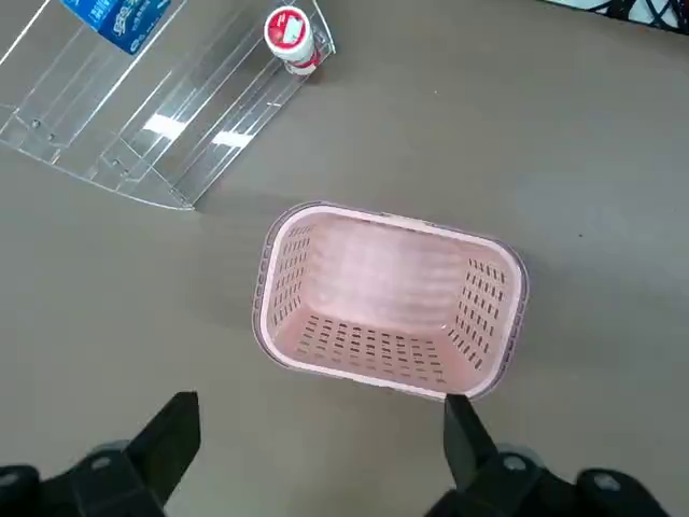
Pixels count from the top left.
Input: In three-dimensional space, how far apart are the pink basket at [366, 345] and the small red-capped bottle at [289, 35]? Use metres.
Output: Approx. 0.405 m.
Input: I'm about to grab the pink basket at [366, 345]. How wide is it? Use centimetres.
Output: Approx. 20.0 cm.
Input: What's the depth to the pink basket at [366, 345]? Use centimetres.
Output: Approx. 58.7 cm.
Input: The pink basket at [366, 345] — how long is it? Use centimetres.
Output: Approx. 30.2 cm.
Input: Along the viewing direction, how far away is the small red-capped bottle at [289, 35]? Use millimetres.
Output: Approx. 483 mm.
